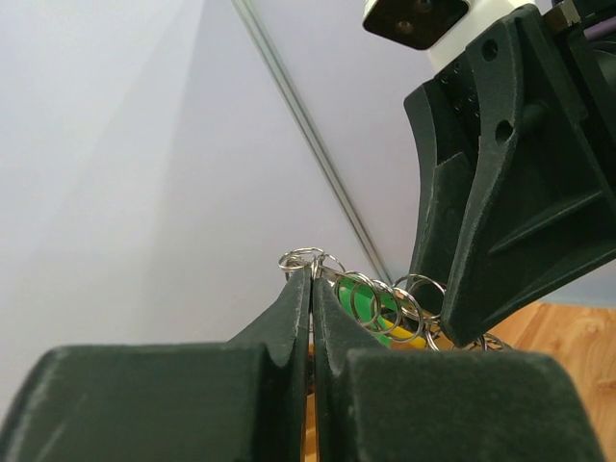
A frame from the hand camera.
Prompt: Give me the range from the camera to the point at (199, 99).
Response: Close to 813 mm.

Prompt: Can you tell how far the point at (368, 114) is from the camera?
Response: I'd say 825 mm.

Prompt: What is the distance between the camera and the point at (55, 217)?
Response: Roughly 654 mm from the viewpoint.

